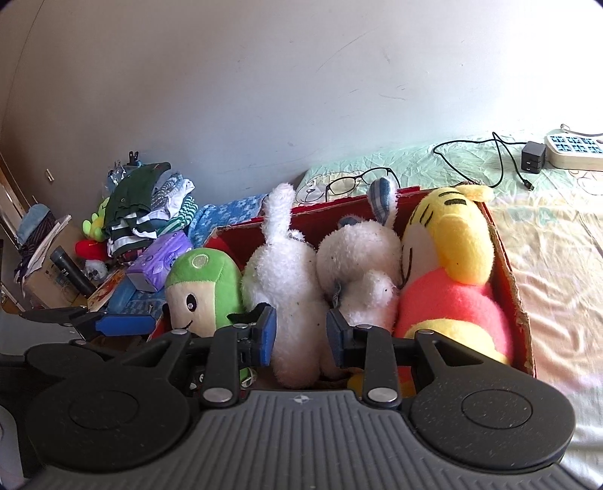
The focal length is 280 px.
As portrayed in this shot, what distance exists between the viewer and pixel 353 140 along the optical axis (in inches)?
25.35

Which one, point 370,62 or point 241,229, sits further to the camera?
point 370,62

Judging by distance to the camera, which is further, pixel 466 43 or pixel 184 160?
pixel 184 160

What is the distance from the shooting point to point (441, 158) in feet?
1.699

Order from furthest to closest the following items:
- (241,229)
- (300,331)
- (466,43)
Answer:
(466,43) > (241,229) > (300,331)

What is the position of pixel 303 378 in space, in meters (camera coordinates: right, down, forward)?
(0.000, 0.100, 0.195)

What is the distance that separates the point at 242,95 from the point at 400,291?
63.6 centimetres

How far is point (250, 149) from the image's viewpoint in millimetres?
734

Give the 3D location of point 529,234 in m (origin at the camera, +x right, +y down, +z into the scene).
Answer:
(0.308, -0.014, 0.290)

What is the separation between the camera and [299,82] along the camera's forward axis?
0.575 metres

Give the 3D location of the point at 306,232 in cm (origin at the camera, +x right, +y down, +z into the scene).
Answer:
(0.4, -1.3, 29.9)

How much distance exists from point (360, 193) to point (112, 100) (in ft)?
2.874

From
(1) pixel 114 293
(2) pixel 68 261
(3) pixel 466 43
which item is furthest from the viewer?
(2) pixel 68 261

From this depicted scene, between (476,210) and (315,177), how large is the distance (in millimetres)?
509

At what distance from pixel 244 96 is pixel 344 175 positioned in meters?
0.326

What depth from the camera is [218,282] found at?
219 millimetres

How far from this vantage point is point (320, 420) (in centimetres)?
4.6

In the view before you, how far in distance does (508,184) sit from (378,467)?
1.636 feet

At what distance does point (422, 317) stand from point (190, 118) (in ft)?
2.585

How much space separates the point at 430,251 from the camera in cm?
17.6

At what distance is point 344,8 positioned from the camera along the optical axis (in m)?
0.428

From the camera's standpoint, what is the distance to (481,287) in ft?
0.477

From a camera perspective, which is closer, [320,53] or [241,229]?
[241,229]
